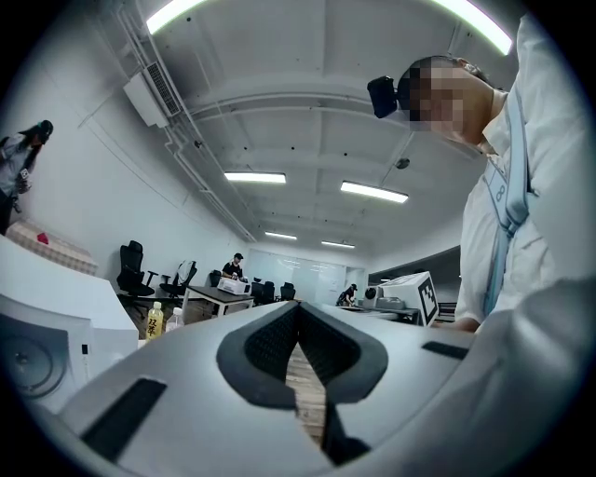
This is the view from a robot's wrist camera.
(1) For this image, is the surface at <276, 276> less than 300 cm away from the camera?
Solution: nope
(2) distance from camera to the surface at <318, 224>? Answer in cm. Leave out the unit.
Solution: 568
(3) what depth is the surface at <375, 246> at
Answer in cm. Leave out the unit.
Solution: 563
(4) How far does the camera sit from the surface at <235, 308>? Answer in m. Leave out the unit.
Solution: 3.76
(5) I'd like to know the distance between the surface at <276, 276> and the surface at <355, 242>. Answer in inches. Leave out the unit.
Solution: 147
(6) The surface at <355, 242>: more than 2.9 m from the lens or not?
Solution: yep
